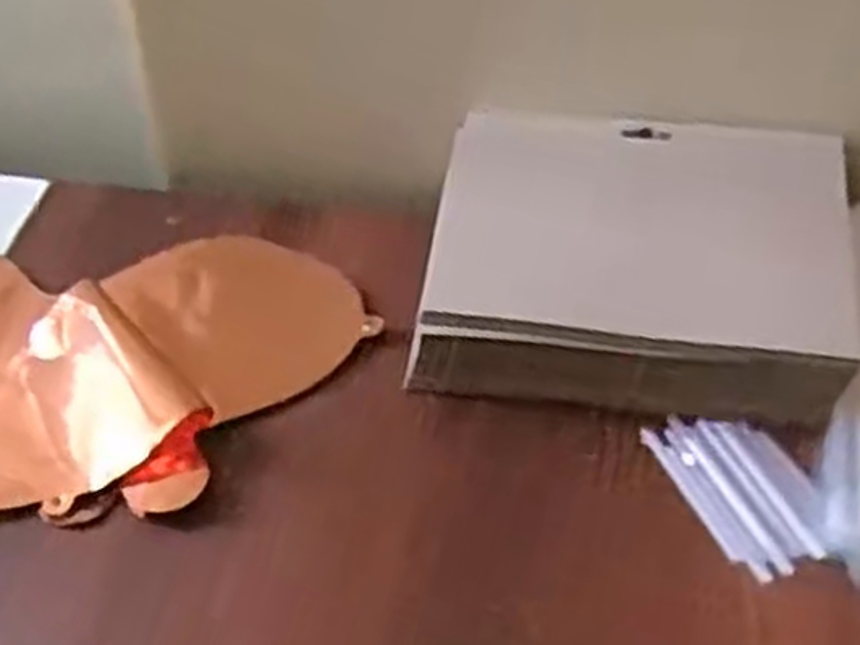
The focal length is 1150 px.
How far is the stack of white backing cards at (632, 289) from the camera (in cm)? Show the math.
Endpoints: (425, 264), (858, 303)
Physical size ≈ 21.9 cm
Size in the image = √((858 - 425)² + (303 - 264)²) = 435 px
Distance from the camera = focal length × physical size / size in the image = 1150 × 21.9 / 435 = 57.9 cm
